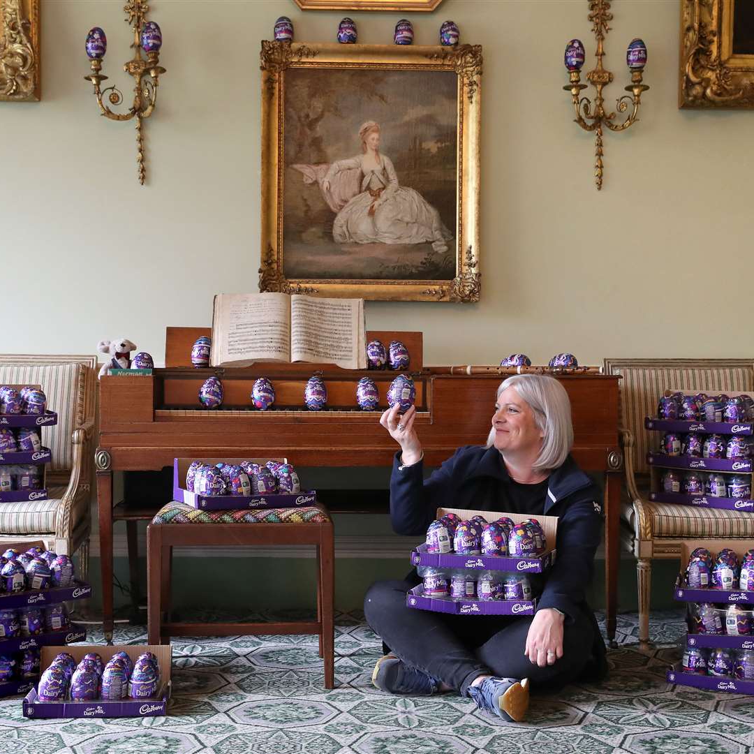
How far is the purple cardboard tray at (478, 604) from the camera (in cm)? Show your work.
Edges: (406, 596), (534, 613)
Actual size ≈ 38.4 cm
Size in pixels = √((534 − 406)² + (613 − 596)²) = 129 px
Focal length ≈ 990 px
Depth = focal length × actual size ÷ size in pixels = 990 × 38.4 ÷ 129 = 294.7 cm
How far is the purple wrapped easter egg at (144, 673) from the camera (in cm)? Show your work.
Edges: (146, 652), (142, 699)
Actual size ≈ 13.6 cm
Size in pixels = √((146 − 142)² + (699 − 652)²) = 47 px
Depth = focal length × actual size ÷ size in pixels = 990 × 13.6 ÷ 47 = 286.5 cm
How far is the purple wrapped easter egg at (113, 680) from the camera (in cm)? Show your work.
Edges: (117, 655), (113, 700)
Actual size ≈ 12.9 cm
Size in pixels = √((117 − 113)² + (700 − 655)²) = 45 px
Depth = focal length × actual size ÷ size in pixels = 990 × 12.9 ÷ 45 = 283.8 cm
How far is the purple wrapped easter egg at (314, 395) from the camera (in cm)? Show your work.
Edges: (315, 375), (315, 410)
Actual size ≈ 13.2 cm
Size in pixels = 410 − 375 = 35 px
Depth = focal length × actual size ÷ size in pixels = 990 × 13.2 ÷ 35 = 373.4 cm
